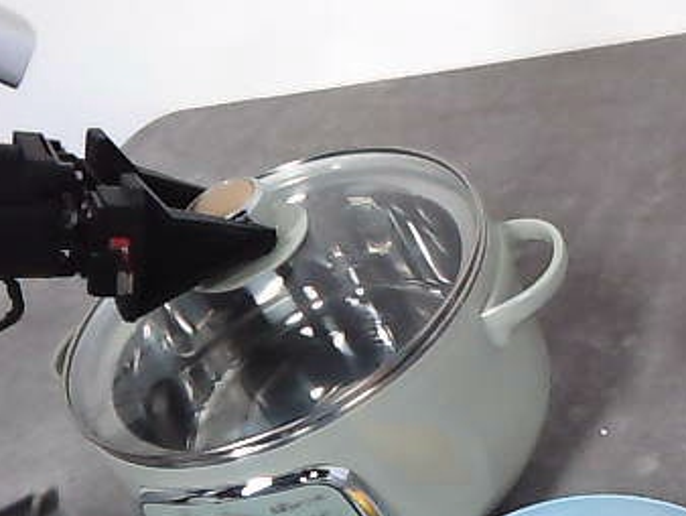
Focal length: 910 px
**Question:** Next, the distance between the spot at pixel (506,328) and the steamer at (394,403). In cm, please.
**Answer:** Straight line: 6.9cm.

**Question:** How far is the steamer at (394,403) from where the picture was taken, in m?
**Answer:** The steamer at (394,403) sits about 0.398m away.

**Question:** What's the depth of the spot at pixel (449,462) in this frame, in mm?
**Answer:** Maybe 424mm.

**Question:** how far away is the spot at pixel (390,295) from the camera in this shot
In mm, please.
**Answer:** Close to 560mm.

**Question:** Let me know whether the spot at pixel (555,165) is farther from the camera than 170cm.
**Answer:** no

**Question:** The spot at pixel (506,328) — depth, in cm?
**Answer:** Roughly 42.8cm.

